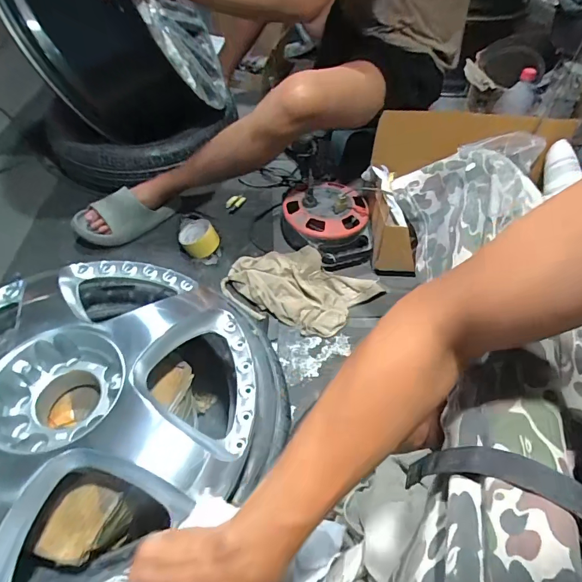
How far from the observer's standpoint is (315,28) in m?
1.090

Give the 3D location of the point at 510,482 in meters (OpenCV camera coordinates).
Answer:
(0.143, 0.125, 0.267)

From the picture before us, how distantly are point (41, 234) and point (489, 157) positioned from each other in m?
0.982

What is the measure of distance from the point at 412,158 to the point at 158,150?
2.123 ft

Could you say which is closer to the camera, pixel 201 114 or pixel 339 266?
pixel 339 266

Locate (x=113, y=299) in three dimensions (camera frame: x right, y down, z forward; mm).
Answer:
(-298, 14, 689)

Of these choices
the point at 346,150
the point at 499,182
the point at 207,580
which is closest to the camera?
the point at 207,580

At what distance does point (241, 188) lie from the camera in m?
1.165

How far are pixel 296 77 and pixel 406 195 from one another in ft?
1.069

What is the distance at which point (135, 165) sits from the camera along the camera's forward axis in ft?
3.495

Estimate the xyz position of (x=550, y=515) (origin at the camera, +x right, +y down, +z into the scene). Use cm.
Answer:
(15.6, 13.5, 24.7)

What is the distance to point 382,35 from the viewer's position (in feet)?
3.051

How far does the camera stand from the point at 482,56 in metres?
1.273

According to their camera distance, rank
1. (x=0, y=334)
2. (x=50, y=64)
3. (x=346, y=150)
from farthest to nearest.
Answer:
(x=346, y=150)
(x=50, y=64)
(x=0, y=334)

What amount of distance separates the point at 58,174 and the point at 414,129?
3.229 ft

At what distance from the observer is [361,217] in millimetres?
971

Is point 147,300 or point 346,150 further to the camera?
point 346,150

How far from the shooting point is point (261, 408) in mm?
556

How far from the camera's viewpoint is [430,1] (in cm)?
86.0

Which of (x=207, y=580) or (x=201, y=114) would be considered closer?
(x=207, y=580)

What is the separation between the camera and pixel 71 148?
3.394ft

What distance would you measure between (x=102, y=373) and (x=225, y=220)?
25.17 inches

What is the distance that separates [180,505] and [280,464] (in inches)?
5.91
